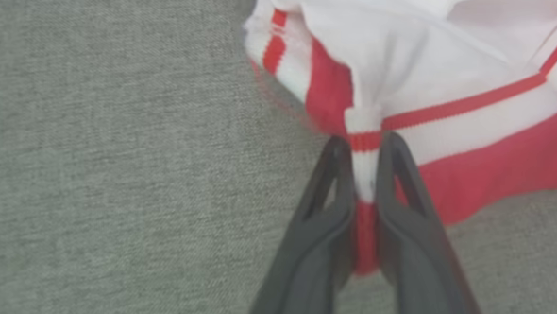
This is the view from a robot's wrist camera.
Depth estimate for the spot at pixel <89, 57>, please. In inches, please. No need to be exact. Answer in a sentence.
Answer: Looking through the camera, the spot at pixel <89, 57> is about 7 inches away.
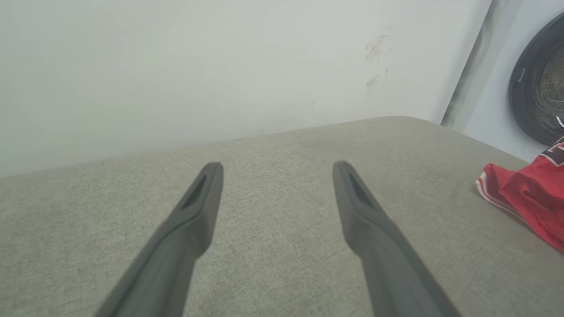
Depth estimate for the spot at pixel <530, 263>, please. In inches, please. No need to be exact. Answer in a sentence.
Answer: Looking through the camera, the spot at pixel <530, 263> is about 10 inches away.
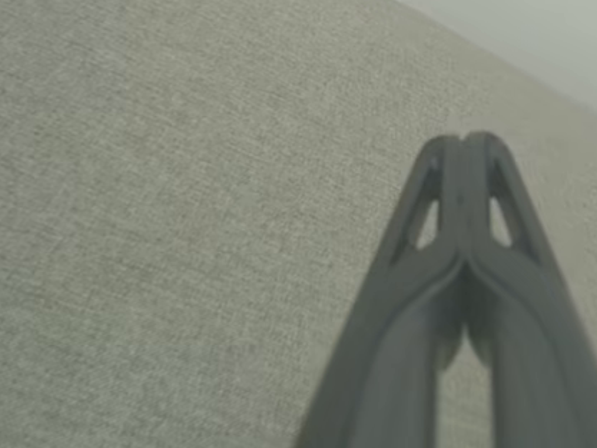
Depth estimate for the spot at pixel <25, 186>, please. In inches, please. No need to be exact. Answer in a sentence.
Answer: Looking through the camera, the spot at pixel <25, 186> is about 9 inches away.
